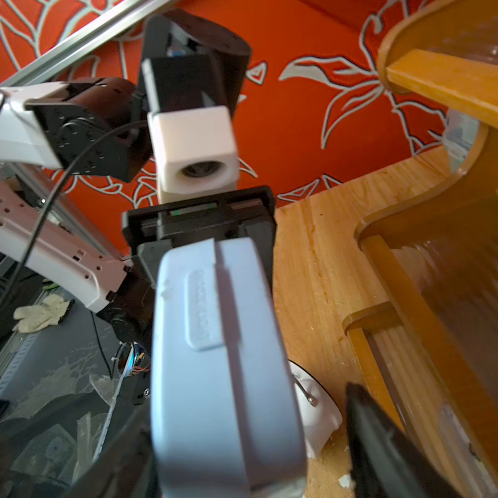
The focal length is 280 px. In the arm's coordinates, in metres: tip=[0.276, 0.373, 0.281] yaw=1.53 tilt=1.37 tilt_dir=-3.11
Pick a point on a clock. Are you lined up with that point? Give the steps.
Clock: pixel (225, 367)
Spot straight below the gripper: (260, 401)
Offset right in the image ≈ -0.002 m
Offset up in the image ≈ 0.001 m
Image right, in the arm's axes = (cos(yaw), sin(yaw)) = (cos(1.53), sin(1.53)) = (0.041, 0.999)
Image up, in the arm's axes = (-sin(yaw), cos(yaw)) = (-0.999, 0.041)
Move = offset right × image right + offset up × image up = -0.002 × (0.041, 0.999) + 0.001 × (-0.999, 0.041) = (-0.001, -0.002) m
Target = tip + move = (0.276, 0.373) + (-0.001, -0.002) = (0.275, 0.371) m
Length of the move = √((-0.001)² + (-0.002)²) = 0.002 m
Lined up (within 0.02 m)? 0.002 < 0.02, so yes
